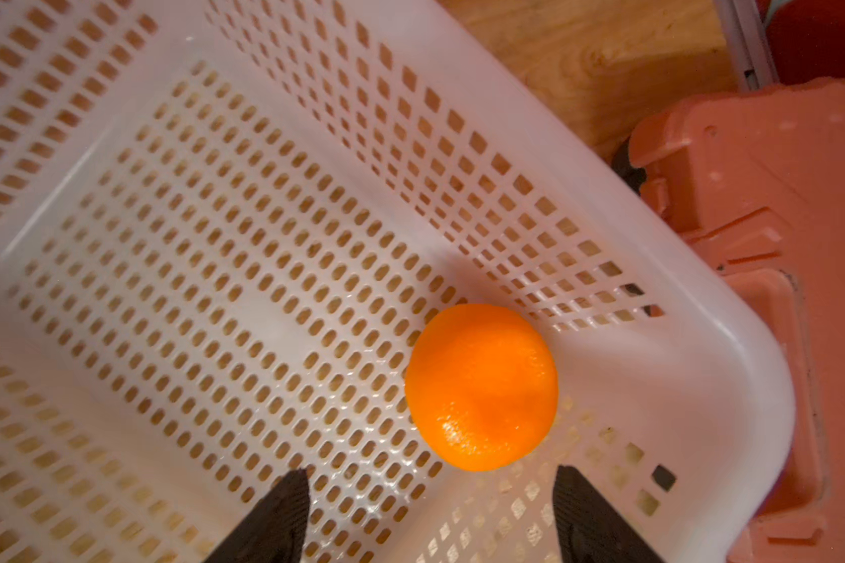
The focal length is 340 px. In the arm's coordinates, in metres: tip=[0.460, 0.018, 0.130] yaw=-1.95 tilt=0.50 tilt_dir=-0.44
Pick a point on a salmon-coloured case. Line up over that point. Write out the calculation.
Salmon-coloured case: at (822, 262)
Going straight down, the gripper lands at: (430, 414)
Offset right in the picture ≈ 0.190 m
Offset up in the picture ≈ 0.068 m
Picture right, in the arm's axes = (cos(yaw), sin(yaw)) = (cos(-1.95), sin(-1.95)) = (-0.370, -0.929)
Picture up, in the arm's axes = (-sin(yaw), cos(yaw)) = (0.929, -0.370)
Move = offset right × picture right + offset up × picture up = 0.190 × (-0.370, -0.929) + 0.068 × (0.929, -0.370) = (-0.007, -0.202) m
Goal = tip + move = (0.460, 0.018) + (-0.007, -0.202) = (0.453, -0.184) m
Distance to move = √((-0.007)² + (-0.202)²) = 0.202 m
Lined up before the move (within 0.02 m)? 0.202 ≥ 0.02, so no
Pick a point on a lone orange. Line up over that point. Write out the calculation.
Lone orange: at (480, 386)
Going straight down, the gripper lands at: (430, 414)
Offset right in the picture ≈ 0.023 m
Offset up in the picture ≈ 0.013 m
Picture right, in the arm's axes = (cos(yaw), sin(yaw)) = (cos(-1.95), sin(-1.95)) = (-0.370, -0.929)
Picture up, in the arm's axes = (-sin(yaw), cos(yaw)) = (0.929, -0.370)
Move = offset right × picture right + offset up × picture up = 0.023 × (-0.370, -0.929) + 0.013 × (0.929, -0.370) = (0.004, -0.026) m
Goal = tip + move = (0.460, 0.018) + (0.004, -0.026) = (0.464, -0.008) m
Distance to move = √(0.004² + (-0.026)²) = 0.026 m
Lined up before the move (within 0.02 m)? 0.026 ≥ 0.02, so no
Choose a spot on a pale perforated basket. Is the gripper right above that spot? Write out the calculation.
Pale perforated basket: at (719, 335)
Going straight down, the gripper lands at: (430, 414)
Offset right in the picture ≈ 0.094 m
Offset up in the picture ≈ 0.040 m
Picture right, in the arm's axes = (cos(yaw), sin(yaw)) = (cos(-1.95), sin(-1.95)) = (-0.370, -0.929)
Picture up, in the arm's axes = (-sin(yaw), cos(yaw)) = (0.929, -0.370)
Move = offset right × picture right + offset up × picture up = 0.094 × (-0.370, -0.929) + 0.040 × (0.929, -0.370) = (0.002, -0.102) m
Goal = tip + move = (0.460, 0.018) + (0.002, -0.102) = (0.462, -0.084) m
Distance to move = √(0.002² + (-0.102)²) = 0.102 m
Lined up (within 0.02 m)? 0.102 ≥ 0.02, so no
